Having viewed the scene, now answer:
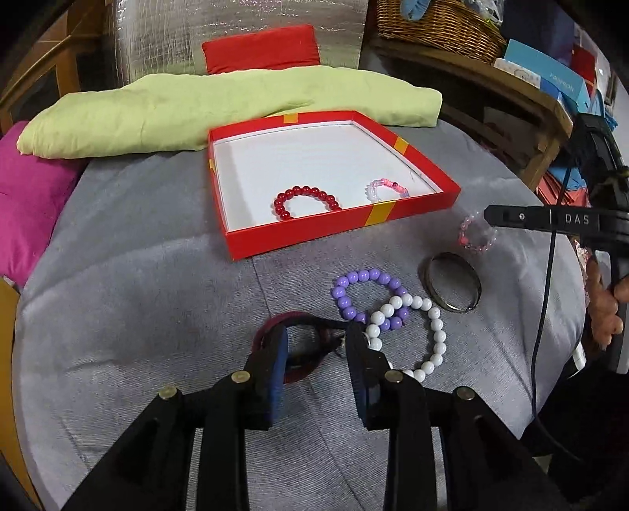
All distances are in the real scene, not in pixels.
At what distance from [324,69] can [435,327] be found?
53.2 centimetres

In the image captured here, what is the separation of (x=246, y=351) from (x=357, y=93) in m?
0.48

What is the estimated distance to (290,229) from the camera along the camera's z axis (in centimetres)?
18.6

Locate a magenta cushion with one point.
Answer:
[28, 196]

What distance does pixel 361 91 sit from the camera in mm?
379

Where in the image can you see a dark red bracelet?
(302, 320)

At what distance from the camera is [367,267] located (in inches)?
7.68

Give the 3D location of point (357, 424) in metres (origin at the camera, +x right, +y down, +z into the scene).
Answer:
(0.027, 0.096, 0.125)

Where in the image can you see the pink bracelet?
(476, 235)

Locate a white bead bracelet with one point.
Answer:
[416, 334]

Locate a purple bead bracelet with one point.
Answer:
(365,295)

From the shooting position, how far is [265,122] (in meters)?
0.34

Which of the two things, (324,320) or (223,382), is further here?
(324,320)

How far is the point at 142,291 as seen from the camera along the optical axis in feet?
0.55

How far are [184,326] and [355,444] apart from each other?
14.2cm

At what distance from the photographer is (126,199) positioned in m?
0.24

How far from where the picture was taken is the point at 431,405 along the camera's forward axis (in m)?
0.07

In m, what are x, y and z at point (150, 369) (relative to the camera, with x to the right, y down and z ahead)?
(-0.115, 0.070, 0.130)

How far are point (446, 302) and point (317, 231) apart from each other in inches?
4.89

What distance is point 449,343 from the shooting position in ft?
0.52

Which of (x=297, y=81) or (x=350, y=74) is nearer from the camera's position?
(x=297, y=81)

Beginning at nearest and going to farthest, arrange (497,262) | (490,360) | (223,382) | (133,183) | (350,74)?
(223,382) → (490,360) → (497,262) → (133,183) → (350,74)

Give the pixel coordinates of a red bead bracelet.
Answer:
[307,200]
